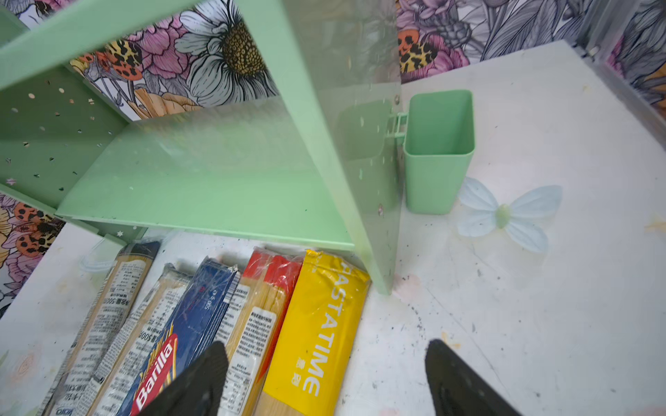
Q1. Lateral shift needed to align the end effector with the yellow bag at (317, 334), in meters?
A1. Left: 0.007 m

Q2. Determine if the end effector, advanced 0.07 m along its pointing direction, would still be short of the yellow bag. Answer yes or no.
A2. Yes

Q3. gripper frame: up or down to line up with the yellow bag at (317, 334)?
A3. Down

